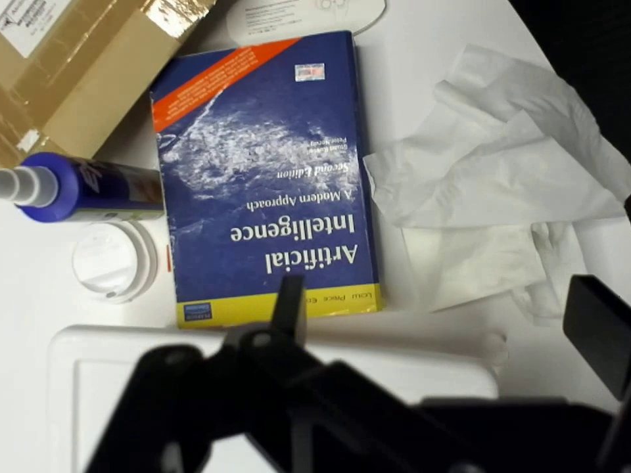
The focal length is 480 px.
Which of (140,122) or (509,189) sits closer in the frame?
(509,189)

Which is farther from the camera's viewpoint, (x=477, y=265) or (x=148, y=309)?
(x=148, y=309)

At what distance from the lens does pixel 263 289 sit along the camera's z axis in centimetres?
41.2

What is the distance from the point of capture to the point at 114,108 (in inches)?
16.49

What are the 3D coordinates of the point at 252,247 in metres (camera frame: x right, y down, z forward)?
(-0.053, 0.009, 0.414)

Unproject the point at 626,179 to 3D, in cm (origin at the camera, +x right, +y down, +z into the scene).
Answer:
(27.9, -5.2, 41.9)

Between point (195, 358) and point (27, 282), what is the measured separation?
0.480m

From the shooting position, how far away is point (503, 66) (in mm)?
415

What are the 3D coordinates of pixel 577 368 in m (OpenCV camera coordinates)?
(0.234, 0.118, 0.417)

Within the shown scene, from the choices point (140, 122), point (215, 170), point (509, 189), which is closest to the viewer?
point (509, 189)

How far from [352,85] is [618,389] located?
320 mm

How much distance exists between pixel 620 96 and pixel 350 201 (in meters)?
0.991

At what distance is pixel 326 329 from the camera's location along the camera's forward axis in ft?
1.442

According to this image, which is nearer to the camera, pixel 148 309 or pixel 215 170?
pixel 215 170

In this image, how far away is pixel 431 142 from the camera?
0.424 m

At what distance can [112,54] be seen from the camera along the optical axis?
417 millimetres

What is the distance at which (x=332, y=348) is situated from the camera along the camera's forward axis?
346 mm

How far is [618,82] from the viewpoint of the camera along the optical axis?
3.501 feet

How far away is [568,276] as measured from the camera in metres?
0.390

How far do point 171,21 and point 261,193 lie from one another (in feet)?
0.519

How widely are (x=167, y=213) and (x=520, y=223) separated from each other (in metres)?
0.291

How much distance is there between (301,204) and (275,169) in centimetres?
3.7

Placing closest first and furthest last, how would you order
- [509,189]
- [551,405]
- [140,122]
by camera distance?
1. [551,405]
2. [509,189]
3. [140,122]
